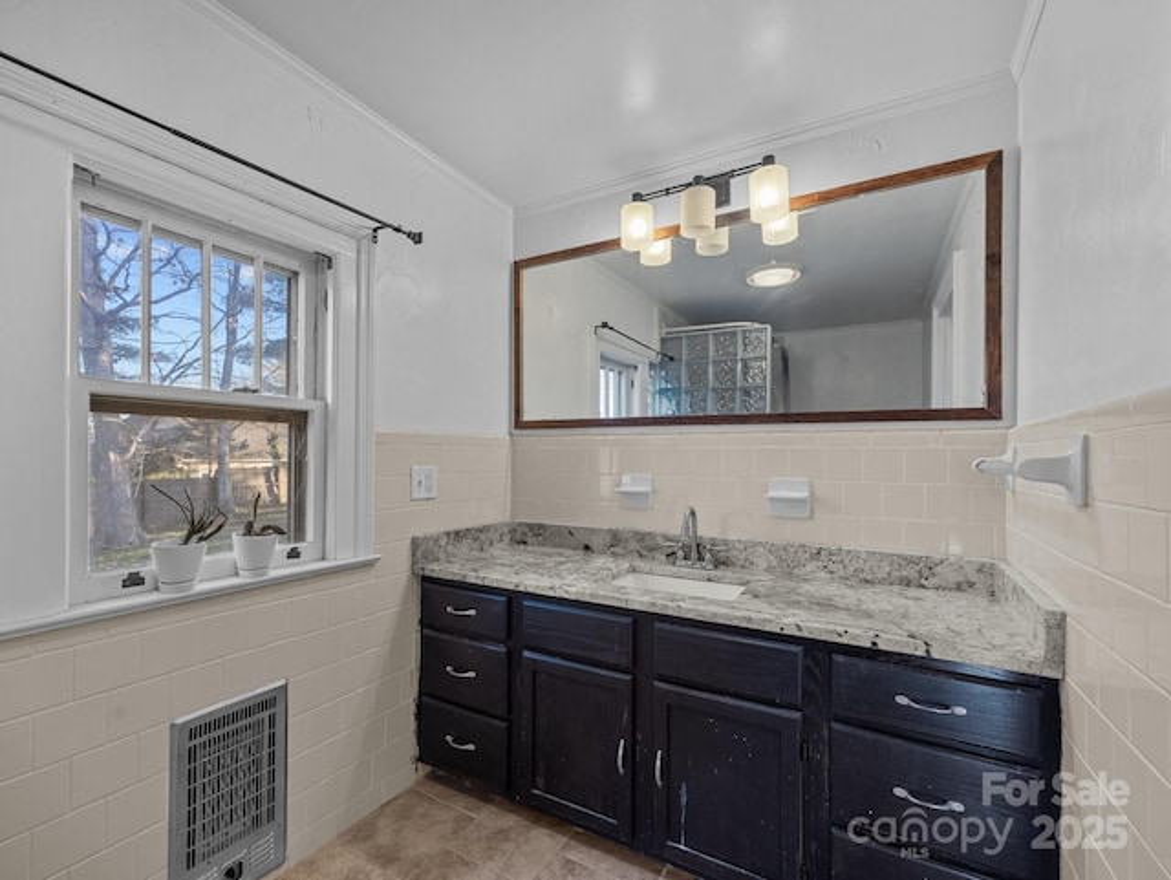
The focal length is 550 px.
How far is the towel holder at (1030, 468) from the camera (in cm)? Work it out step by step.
Opposite edges: (971, 466), (1088, 468)
Real span ≈ 23.0 cm
Apparent span = sqrt((1088 - 971)^2 + (468 - 466)^2) = 117 px
Distance = focal length * real span / apparent span = 550 * 23.0 / 117 = 108.1 cm
